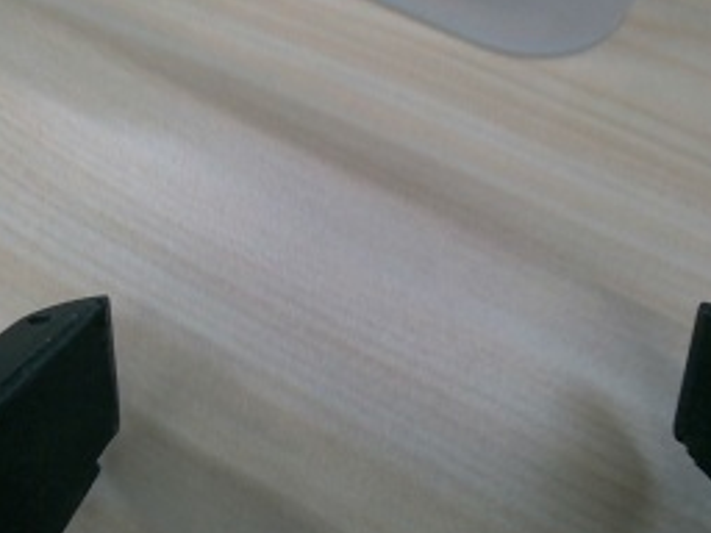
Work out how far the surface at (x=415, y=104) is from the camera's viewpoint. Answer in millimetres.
approximately 132 mm

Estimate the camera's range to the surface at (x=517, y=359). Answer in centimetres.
approximately 10.9 cm

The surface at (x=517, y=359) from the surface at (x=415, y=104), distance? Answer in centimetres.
approximately 5.9 cm

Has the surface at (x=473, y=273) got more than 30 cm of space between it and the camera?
no

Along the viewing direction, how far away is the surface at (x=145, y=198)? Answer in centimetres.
approximately 11.6 cm

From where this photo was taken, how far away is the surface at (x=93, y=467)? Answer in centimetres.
approximately 8.3 cm

